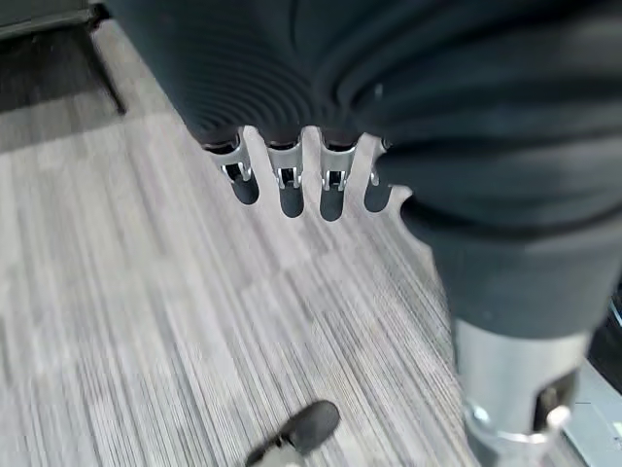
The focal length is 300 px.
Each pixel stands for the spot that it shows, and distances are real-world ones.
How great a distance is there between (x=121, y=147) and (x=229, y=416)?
61.0 centimetres

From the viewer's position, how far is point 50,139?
66.4 centimetres

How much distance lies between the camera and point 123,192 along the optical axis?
0.640m

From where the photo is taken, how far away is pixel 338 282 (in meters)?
0.629

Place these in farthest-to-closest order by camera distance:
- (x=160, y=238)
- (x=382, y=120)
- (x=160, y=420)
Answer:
(x=160, y=238), (x=160, y=420), (x=382, y=120)

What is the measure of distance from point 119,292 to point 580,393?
2.599 ft

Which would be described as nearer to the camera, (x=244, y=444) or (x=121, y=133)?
(x=244, y=444)

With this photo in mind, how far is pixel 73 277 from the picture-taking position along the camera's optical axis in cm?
56.5

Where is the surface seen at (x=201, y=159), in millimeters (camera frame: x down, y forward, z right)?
(-210, 695, -267)

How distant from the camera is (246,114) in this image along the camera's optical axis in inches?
2.91

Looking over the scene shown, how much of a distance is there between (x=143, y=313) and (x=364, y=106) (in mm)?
614

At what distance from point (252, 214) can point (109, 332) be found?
0.341 m

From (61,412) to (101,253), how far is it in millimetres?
275

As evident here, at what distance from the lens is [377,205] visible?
6.73 inches

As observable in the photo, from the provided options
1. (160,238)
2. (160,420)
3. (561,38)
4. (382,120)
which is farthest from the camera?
(160,238)

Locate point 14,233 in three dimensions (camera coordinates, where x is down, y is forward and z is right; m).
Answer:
(-0.035, 0.580, -0.585)

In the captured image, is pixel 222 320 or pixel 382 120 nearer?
pixel 382 120

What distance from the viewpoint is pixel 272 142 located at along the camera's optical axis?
11.2 cm

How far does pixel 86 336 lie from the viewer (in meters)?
0.534

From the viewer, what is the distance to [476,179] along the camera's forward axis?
5.0 cm

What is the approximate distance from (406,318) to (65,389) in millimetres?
618

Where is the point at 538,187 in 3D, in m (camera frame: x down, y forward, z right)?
(-0.010, 0.046, 0.033)
